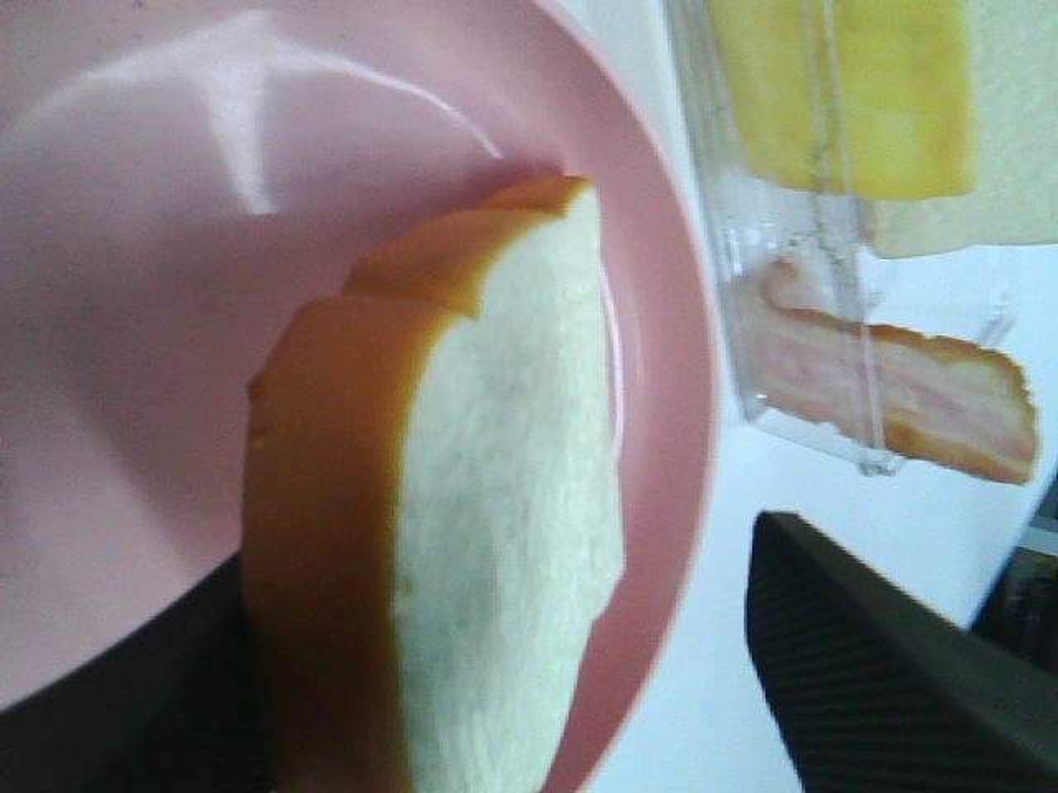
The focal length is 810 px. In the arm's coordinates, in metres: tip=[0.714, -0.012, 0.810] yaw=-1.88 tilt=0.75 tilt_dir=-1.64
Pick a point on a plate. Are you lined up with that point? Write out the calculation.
Plate: at (207, 157)
Spot straight below the gripper: (289, 454)
Error right in the image ≈ -0.014 m
Error up in the image ≈ 0.061 m
Image right, in the arm's axes = (cos(yaw), sin(yaw)) = (cos(-1.88), sin(-1.88)) = (-0.304, -0.953)
Image up, in the arm's axes = (-sin(yaw), cos(yaw)) = (0.953, -0.304)
Move = error right × image right + error up × image up = -0.014 × (-0.304, -0.953) + 0.061 × (0.953, -0.304) = (0.062, -0.005) m
New position = tip + move = (0.714, -0.012) + (0.062, -0.005) = (0.776, -0.017) m
Distance to move = √(0.062² + (-0.005)²) = 0.062 m
Lined up (within 0.02 m)? 0.062 ≥ 0.02, so no
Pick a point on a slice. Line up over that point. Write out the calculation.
Slice: at (435, 552)
Spot straight below the gripper: (289, 454)
Error right in the image ≈ -0.025 m (measured parallel to the ground, though from here the point appears right of the landing spot)
Error up in the image ≈ 0.015 m (measured parallel to the ground, though from here the point appears below the landing spot)
Image right, in the arm's axes = (cos(yaw), sin(yaw)) = (cos(-1.88), sin(-1.88)) = (-0.304, -0.953)
Image up, in the arm's axes = (-sin(yaw), cos(yaw)) = (0.953, -0.304)
Move = error right × image right + error up × image up = -0.025 × (-0.304, -0.953) + 0.015 × (0.953, -0.304) = (0.022, 0.019) m
New position = tip + move = (0.714, -0.012) + (0.022, 0.019) = (0.736, 0.007) m
Distance to move = √(0.022² + 0.019²) = 0.029 m
Already lined up (within 0.02 m)? 0.029 ≥ 0.02, so no
